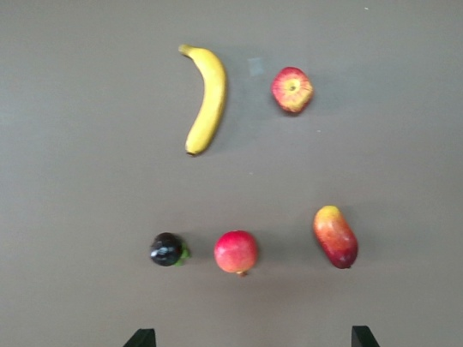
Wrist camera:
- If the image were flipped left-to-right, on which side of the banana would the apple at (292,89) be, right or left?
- left
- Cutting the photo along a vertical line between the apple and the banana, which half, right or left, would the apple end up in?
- right
